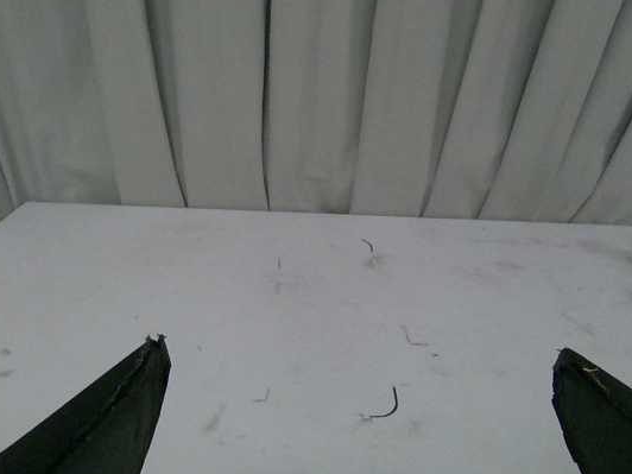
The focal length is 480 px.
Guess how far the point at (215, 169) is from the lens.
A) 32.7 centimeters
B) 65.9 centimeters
B
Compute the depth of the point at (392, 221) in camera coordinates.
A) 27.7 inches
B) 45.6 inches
A
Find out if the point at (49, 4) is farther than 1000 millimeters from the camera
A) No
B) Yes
A
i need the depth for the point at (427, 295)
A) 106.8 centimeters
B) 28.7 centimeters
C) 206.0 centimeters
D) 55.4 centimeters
D
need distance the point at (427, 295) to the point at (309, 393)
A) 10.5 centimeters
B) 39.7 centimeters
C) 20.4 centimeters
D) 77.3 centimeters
C
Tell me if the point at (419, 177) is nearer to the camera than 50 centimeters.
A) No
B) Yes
A
